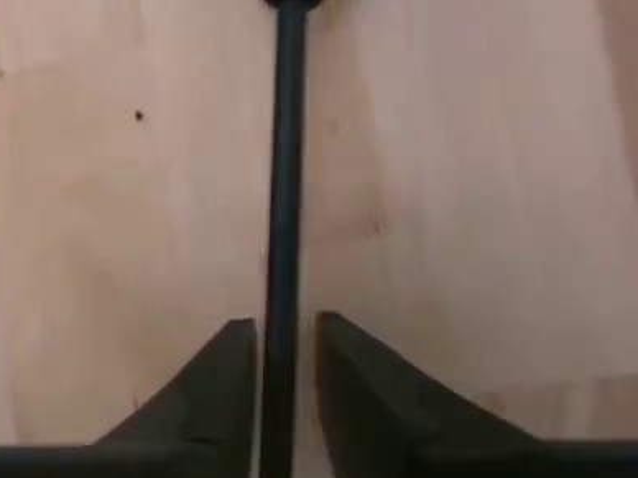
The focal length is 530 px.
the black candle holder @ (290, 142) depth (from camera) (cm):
10.6
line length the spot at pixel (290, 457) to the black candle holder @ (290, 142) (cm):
6.1
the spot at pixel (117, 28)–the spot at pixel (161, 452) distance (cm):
10.9
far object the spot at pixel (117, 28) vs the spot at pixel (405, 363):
spot at pixel (117, 28)
